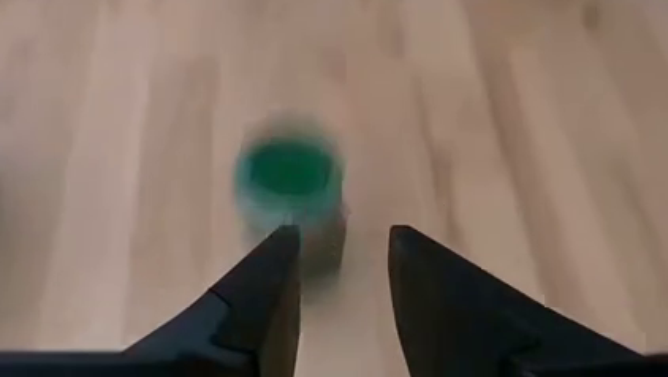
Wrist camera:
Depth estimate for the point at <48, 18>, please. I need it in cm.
38.3cm

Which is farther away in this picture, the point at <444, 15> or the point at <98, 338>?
the point at <444, 15>

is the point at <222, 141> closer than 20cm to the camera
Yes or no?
no

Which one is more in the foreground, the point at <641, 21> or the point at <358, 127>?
the point at <358, 127>

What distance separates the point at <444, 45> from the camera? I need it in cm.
38.4cm

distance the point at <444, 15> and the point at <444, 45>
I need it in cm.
3.2cm

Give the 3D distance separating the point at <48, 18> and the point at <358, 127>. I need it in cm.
26.3cm

